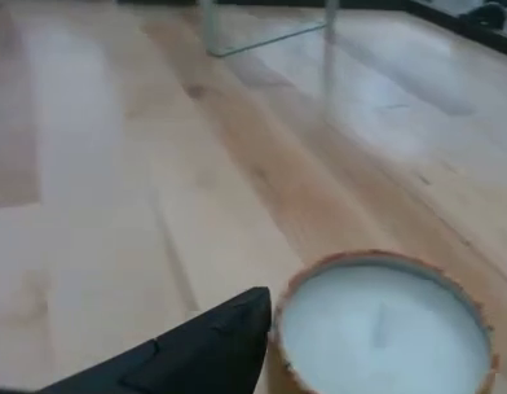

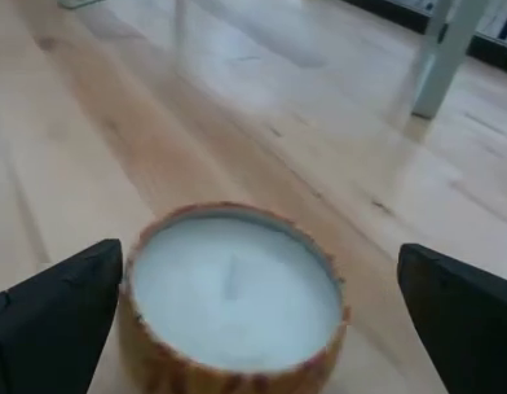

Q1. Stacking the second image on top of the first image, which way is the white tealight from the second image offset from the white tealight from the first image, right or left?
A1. Left

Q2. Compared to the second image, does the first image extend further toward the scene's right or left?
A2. Left

